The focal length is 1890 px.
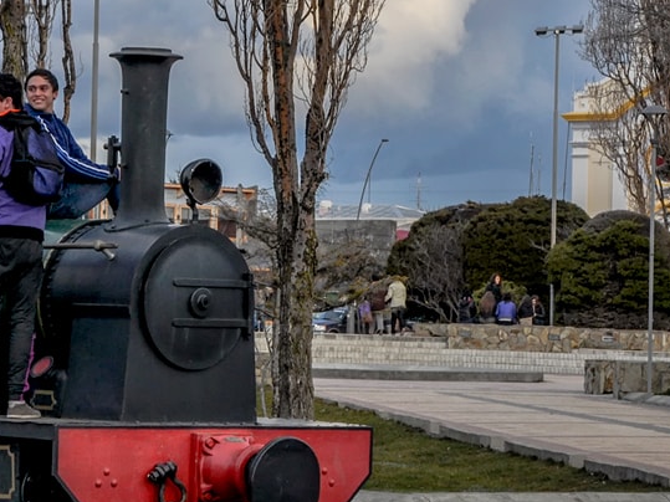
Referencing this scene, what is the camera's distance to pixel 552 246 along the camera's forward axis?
4897 cm

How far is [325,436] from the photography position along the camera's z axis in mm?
9699

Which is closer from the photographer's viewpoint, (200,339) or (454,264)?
(200,339)

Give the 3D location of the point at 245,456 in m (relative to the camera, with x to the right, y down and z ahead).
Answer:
(-0.43, 0.99, 9.20)

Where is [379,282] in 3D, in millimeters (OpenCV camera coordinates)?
(1367, 970, 58569)

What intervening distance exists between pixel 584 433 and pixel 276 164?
288 inches

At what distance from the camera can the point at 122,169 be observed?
31.7ft

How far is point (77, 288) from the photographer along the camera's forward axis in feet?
31.5

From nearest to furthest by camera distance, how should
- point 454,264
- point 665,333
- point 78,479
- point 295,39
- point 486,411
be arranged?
point 78,479 → point 295,39 → point 486,411 → point 665,333 → point 454,264

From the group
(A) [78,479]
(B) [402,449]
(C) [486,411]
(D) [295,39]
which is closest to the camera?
(A) [78,479]

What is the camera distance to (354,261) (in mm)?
57643

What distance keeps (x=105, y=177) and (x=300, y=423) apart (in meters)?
1.65

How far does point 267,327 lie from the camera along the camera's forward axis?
37622 millimetres

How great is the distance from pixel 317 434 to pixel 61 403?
1.31 meters

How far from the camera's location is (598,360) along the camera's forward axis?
1283 inches

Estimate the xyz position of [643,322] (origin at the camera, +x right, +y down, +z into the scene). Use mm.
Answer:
(7376, 1702, 46188)

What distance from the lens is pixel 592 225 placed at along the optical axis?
4917cm

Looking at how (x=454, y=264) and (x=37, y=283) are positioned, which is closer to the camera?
(x=37, y=283)

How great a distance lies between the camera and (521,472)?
18598mm

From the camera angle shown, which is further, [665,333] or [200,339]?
[665,333]

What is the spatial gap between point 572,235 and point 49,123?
1543 inches

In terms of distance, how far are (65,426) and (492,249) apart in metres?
44.3

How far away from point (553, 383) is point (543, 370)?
3.15 m
